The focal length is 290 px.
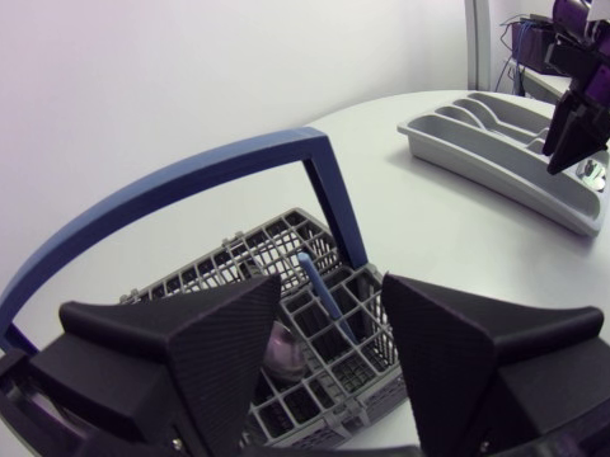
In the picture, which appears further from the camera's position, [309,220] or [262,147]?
[309,220]

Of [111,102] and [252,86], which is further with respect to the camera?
[252,86]

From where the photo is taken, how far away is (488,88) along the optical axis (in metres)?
0.658

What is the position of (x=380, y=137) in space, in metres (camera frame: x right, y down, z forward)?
(0.149, -0.181, 0.540)

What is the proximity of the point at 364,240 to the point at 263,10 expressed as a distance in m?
0.528

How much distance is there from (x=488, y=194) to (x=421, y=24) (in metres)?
0.744

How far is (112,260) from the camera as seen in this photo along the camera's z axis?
44.0cm

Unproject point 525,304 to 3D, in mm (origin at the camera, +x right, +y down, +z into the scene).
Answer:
(219, 82, 222)

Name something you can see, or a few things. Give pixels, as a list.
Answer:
- upright blue stick (311, 276)

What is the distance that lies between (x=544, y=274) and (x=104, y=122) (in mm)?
723

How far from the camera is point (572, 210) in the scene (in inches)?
9.24

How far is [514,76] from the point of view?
2.972ft

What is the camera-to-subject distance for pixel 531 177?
1.091 feet

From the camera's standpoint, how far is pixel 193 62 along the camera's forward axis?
0.474 metres

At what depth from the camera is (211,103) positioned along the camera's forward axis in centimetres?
54.1

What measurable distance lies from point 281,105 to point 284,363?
2.025 ft

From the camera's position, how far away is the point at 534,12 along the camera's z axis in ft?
3.249
